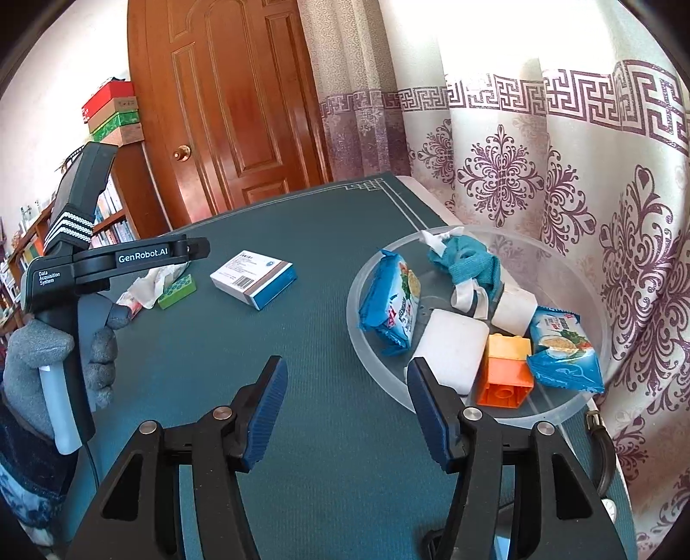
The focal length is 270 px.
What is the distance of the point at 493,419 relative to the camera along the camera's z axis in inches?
2.72

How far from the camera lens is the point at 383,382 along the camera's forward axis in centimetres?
14.8

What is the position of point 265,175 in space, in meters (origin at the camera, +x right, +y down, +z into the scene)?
(-0.327, -0.475, 0.980)

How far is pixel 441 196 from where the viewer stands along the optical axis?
502mm

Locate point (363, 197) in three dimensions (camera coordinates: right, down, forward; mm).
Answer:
(33, -176, 472)

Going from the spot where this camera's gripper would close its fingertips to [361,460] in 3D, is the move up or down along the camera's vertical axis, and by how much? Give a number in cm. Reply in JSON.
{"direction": "down", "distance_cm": 6.9}

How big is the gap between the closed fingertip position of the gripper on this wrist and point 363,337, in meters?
0.05

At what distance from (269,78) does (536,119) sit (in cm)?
96.0

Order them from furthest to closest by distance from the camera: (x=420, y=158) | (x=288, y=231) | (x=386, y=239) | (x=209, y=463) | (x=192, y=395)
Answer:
(x=420, y=158) > (x=288, y=231) > (x=386, y=239) > (x=192, y=395) > (x=209, y=463)

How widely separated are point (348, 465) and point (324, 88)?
0.69 metres

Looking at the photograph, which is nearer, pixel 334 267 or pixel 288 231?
pixel 334 267

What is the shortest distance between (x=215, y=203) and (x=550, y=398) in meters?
1.21

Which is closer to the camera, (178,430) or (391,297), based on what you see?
(178,430)

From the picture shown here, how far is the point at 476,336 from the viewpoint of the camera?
159 millimetres

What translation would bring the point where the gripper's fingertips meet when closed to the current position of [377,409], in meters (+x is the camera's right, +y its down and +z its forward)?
(0.021, 0.044, 0.040)

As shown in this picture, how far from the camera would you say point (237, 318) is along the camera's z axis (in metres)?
0.27

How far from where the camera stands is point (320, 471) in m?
0.14

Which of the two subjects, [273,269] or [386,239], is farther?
[386,239]

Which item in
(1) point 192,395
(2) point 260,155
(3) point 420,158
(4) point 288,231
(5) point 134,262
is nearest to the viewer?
(5) point 134,262

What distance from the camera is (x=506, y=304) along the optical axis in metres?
0.17

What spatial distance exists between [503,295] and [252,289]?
23.6 centimetres

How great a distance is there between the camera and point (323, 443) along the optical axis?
15.5 cm

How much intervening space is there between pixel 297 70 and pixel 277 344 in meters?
1.03

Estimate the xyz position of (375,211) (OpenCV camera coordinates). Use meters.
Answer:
(0.048, -0.130, 0.413)

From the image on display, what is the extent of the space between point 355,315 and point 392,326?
30 millimetres

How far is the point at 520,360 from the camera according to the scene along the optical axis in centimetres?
13.7

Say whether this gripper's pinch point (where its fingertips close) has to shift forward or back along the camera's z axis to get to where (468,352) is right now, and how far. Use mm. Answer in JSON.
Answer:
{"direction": "forward", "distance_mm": 25}
